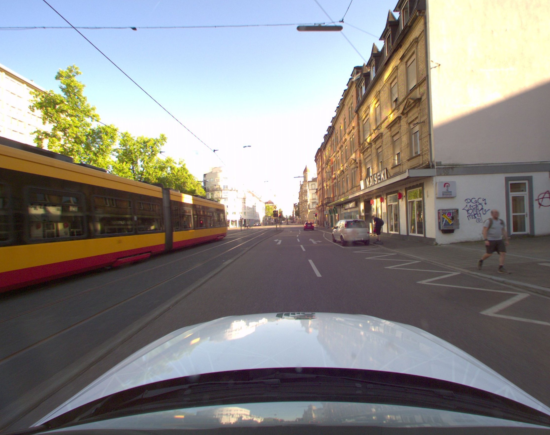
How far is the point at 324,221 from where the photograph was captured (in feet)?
166

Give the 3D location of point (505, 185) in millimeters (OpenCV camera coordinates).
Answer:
(12084, -1672, 11699)

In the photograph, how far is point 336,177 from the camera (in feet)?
119

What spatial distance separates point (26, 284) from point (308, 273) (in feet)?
21.7

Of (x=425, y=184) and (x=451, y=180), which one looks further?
(x=425, y=184)

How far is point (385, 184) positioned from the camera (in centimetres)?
1512

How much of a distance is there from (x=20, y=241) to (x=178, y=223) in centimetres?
775

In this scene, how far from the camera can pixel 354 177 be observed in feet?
86.9

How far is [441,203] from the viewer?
11944 mm

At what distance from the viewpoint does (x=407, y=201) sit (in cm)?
1468

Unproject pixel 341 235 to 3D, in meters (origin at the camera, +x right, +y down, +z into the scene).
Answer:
(4.22, 1.11, 14.78)

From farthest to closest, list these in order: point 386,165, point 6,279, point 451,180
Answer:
point 386,165, point 451,180, point 6,279

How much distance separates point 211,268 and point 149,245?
167 inches

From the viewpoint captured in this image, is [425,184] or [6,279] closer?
[6,279]

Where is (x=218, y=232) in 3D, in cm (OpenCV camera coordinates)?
(-457, 122, 2025)

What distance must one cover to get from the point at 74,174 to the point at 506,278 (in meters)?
11.6

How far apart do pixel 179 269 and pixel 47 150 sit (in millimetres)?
4655

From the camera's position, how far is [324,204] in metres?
42.9

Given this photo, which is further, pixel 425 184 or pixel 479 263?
pixel 425 184

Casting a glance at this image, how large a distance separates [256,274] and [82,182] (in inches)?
222

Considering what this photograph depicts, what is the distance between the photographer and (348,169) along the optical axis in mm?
28503

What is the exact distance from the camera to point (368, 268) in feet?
24.5

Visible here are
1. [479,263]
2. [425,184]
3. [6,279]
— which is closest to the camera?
[6,279]
